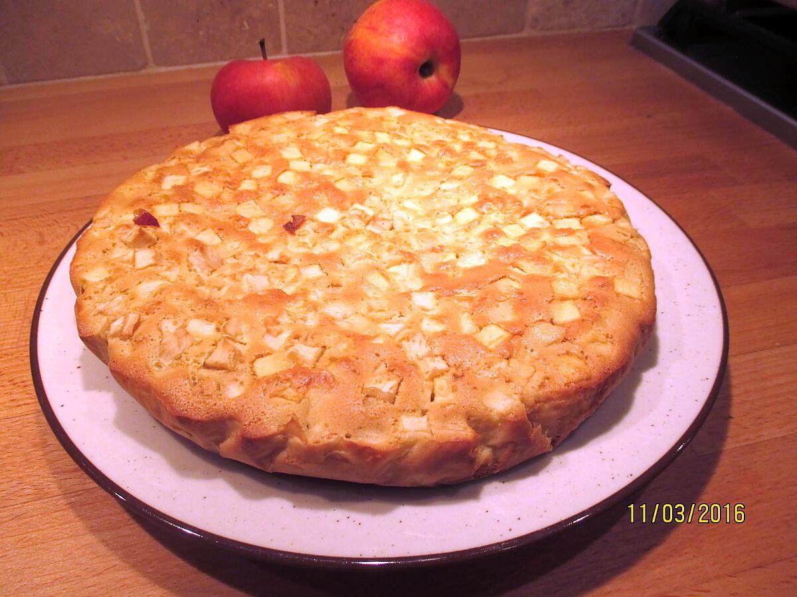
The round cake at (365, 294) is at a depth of 37 cm.
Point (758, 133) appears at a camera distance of 63 cm.
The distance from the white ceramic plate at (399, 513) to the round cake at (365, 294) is 9 cm.
